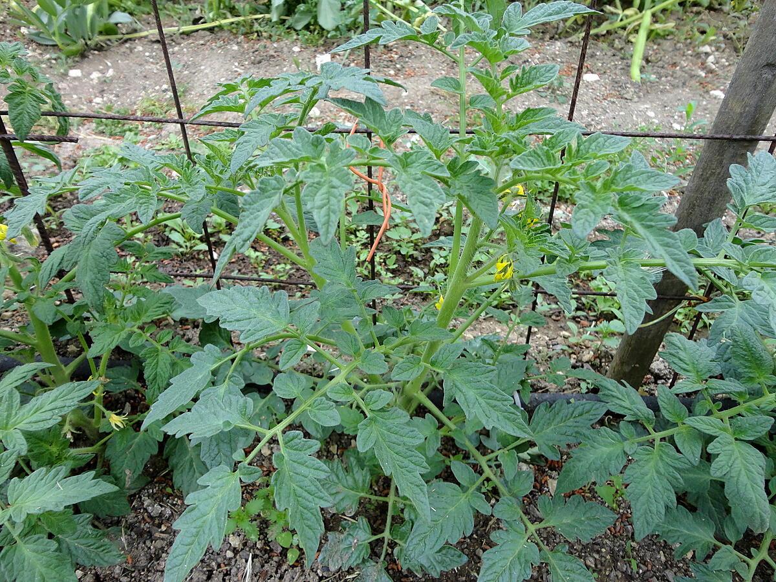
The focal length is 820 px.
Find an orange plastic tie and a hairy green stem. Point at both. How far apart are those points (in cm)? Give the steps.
Orange plastic tie: at (384, 194), depth ≈ 69.0 cm
Hairy green stem: at (299, 410), depth ≈ 56.9 cm
Gap across the image ≈ 17.4 cm
Depth gap = 69.0 - 56.9 = 12.1 cm
Straight-line distance = sqrt(gap across the image^2 + depth gap^2) = sqrt(17.4^2 + 12.1^2) = 21.2 cm
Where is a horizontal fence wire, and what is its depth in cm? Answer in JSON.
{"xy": [399, 286], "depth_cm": 82.1}
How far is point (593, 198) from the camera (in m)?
0.499
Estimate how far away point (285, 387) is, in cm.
59.6
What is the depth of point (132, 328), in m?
0.689
